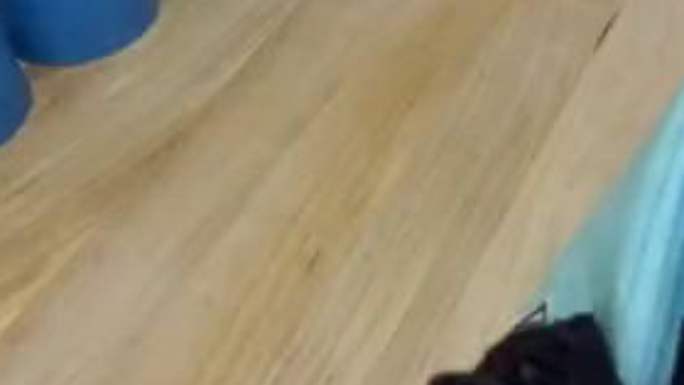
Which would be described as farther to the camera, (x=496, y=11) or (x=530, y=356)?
(x=496, y=11)

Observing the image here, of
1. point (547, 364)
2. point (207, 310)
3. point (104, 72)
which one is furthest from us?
point (104, 72)

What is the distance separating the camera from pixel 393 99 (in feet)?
1.234

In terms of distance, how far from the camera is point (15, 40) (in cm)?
41.3

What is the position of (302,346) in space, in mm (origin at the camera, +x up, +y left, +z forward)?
(-51, 13, 295)

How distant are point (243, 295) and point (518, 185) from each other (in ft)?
0.363

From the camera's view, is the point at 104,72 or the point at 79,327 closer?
the point at 79,327

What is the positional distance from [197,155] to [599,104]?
0.164 meters

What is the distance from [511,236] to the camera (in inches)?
12.56

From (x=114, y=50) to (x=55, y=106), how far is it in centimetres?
4.0

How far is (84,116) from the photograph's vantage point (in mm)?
387

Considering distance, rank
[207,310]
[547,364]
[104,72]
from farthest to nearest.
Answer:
1. [104,72]
2. [207,310]
3. [547,364]

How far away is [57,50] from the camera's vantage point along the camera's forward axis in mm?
408

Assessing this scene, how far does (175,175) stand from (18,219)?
60mm

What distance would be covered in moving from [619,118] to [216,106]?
16.6 cm

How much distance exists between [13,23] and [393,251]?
204 millimetres

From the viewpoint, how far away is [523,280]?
30.4cm

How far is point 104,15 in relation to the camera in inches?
16.00

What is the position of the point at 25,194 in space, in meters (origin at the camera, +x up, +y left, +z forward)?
(-0.002, 0.122, 0.357)

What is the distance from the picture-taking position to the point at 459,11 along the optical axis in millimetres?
415

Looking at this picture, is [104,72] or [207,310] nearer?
[207,310]

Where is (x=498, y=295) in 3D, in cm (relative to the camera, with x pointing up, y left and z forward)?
(-3.5, -5.4, 30.1)

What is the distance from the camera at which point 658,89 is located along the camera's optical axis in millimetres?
366
